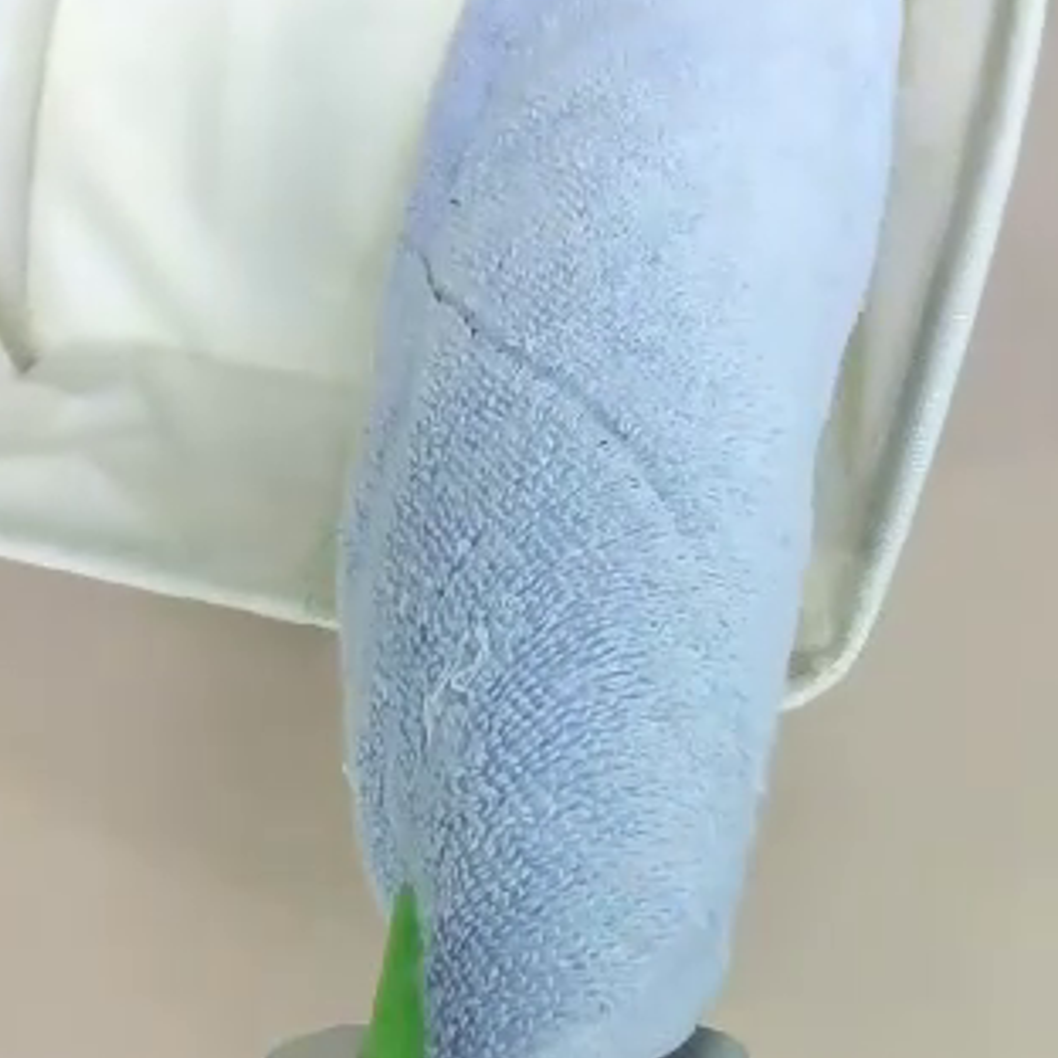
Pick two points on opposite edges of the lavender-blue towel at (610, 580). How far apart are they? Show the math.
Physical size ≈ 5.7 cm
Opposite edges: (351, 526), (796, 620)
Size in the image = √((796 - 351)² + (620 - 526)²) = 455 px
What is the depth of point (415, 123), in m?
0.361
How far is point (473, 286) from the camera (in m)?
0.156
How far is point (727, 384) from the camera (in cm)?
14.8
